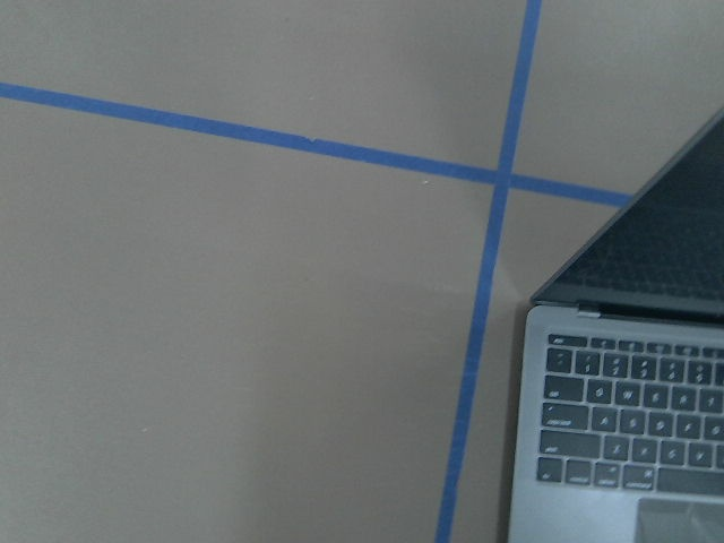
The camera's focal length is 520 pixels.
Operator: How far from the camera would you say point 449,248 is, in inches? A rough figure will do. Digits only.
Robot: 14
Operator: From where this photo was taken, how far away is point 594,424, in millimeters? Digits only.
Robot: 355
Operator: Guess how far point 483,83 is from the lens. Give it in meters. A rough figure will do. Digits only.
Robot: 0.36
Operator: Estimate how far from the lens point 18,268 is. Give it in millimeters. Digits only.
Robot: 363
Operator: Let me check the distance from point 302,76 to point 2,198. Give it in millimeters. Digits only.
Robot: 224
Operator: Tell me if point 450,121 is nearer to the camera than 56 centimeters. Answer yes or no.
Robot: yes
